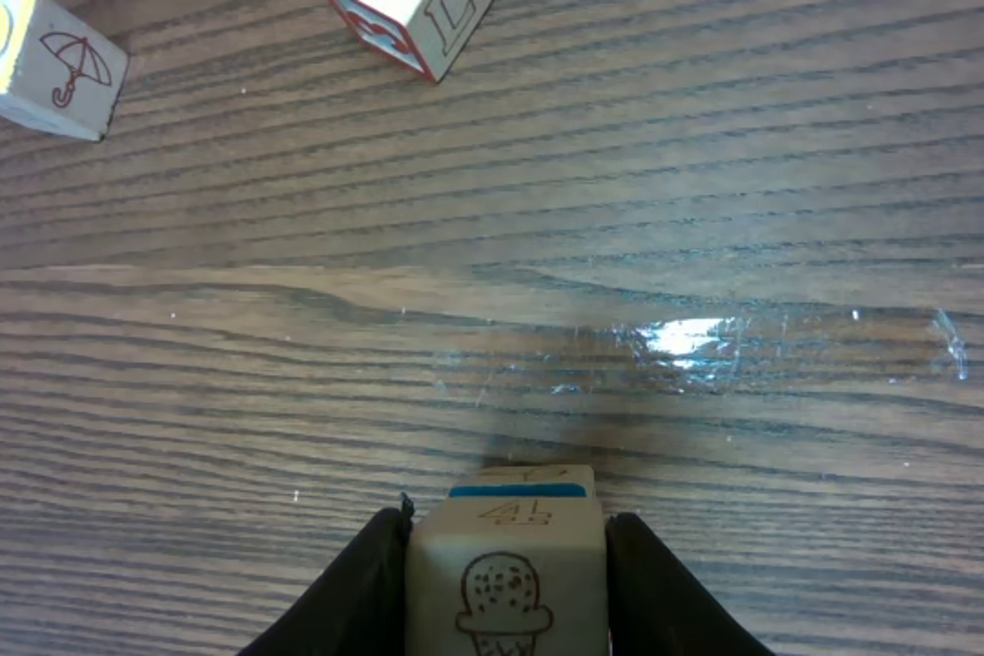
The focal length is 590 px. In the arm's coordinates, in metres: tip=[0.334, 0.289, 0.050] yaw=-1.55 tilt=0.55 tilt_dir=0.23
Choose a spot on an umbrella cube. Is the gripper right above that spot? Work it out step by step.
Umbrella cube: at (48, 64)
Where the gripper would land: (523, 542)
Gap right in the image: about -0.139 m
Gap up in the image: about 0.113 m
Image right, in the arm's axes = (cos(yaw), sin(yaw)) = (cos(-1.55), sin(-1.55)) = (0.021, -1.000)
Image up, in the arm's axes = (-sin(yaw), cos(yaw)) = (1.000, 0.021)
Move = gap right * image right + gap up * image up = -0.139 * (0.021, -1.000) + 0.113 * (1.000, 0.021) = (0.110, 0.141) m
Goal = tip + move = (0.334, 0.289) + (0.110, 0.141) = (0.444, 0.430) m
Length of the move = sqrt(0.110^2 + 0.141^2) = 0.179 m
Lined up (within 0.02 m)? 0.179 >= 0.02, so no
